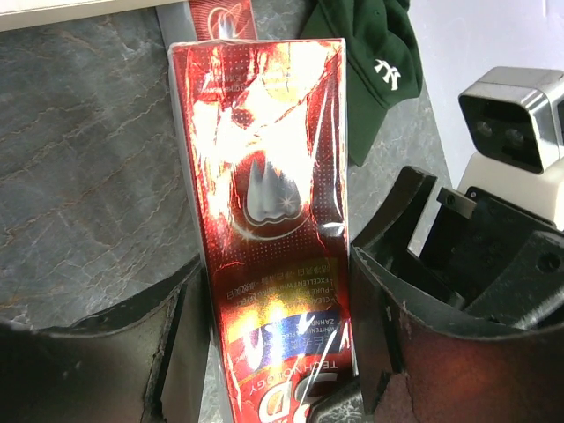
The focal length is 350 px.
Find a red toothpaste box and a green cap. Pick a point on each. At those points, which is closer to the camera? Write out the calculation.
Red toothpaste box: at (261, 110), depth ~ 10.5 cm
Green cap: at (384, 72), depth ~ 35.4 cm
Compare the depths: 10.5 < 35.4
Closer to the camera: red toothpaste box
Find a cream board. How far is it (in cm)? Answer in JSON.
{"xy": [32, 15], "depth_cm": 14.3}
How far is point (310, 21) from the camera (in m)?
0.341
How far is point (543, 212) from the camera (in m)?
0.152
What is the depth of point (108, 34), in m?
0.221
